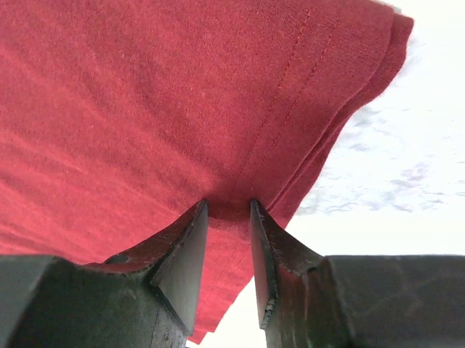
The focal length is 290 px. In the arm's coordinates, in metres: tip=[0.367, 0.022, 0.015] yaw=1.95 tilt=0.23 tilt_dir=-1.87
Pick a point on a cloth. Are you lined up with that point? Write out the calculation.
Cloth: pixel (144, 109)
Spot straight below the gripper: (230, 198)
Error right in the image ≈ -0.038 m
Error up in the image ≈ 0.050 m
Image right, in the arm's axes = (cos(yaw), sin(yaw)) = (cos(1.95), sin(1.95)) = (-0.370, 0.929)
Image up, in the arm's axes = (-sin(yaw), cos(yaw)) = (-0.929, -0.370)
Move = error right × image right + error up × image up = -0.038 × (-0.370, 0.929) + 0.050 × (-0.929, -0.370) = (-0.032, -0.054) m
Target = tip + move = (0.367, 0.022) + (-0.032, -0.054) = (0.335, -0.032) m
Length of the move = √((-0.032)² + (-0.054)²) = 0.063 m
Lined up (within 0.02 m)? 0.063 ≥ 0.02, so no
